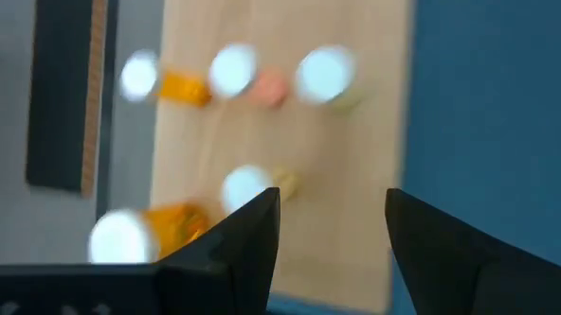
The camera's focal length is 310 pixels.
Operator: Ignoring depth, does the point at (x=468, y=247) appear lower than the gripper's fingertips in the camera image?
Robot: yes
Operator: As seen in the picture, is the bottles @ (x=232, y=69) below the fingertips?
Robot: no
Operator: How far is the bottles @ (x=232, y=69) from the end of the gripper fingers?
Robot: 9.9cm
